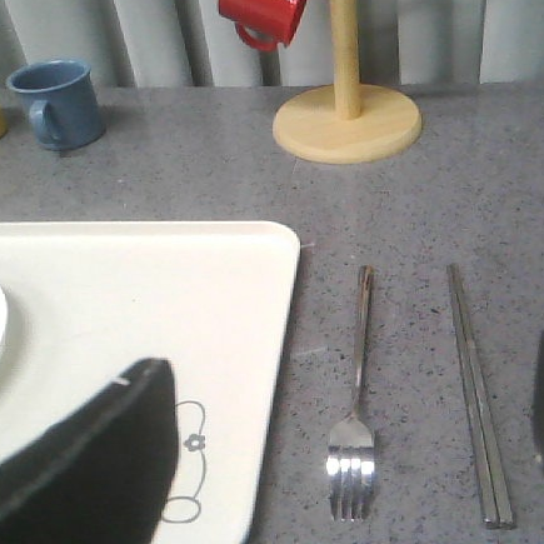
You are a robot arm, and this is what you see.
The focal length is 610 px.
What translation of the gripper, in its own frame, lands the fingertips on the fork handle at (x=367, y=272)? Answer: Right: 9 mm, down: 113 mm, forward: 305 mm
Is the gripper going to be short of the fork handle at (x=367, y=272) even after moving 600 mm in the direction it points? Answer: Nope
